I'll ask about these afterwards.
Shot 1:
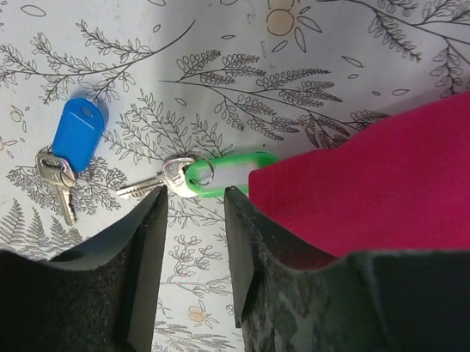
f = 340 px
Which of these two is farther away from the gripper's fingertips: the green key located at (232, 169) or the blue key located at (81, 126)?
the blue key
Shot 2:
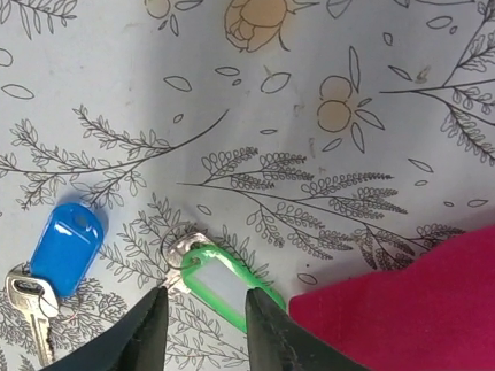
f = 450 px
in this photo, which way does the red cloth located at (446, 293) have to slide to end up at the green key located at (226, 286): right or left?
left
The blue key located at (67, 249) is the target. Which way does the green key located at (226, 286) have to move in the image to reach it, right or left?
left
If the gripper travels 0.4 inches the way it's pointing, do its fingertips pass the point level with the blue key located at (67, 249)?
no
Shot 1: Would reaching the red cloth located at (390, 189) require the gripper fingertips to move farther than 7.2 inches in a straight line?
no
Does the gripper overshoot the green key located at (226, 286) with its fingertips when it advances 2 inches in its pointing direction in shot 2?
yes
